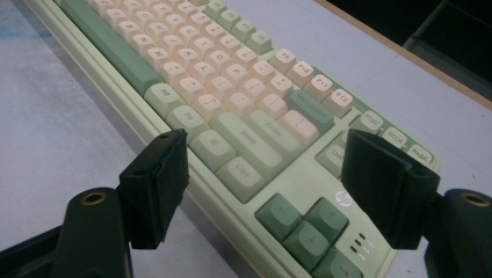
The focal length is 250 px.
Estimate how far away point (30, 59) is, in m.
0.18
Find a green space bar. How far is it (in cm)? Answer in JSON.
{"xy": [140, 75], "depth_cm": 16.2}
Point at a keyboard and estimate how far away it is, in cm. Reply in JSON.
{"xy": [192, 72], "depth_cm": 18.0}
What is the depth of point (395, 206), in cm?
7.3
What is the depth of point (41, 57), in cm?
18.8
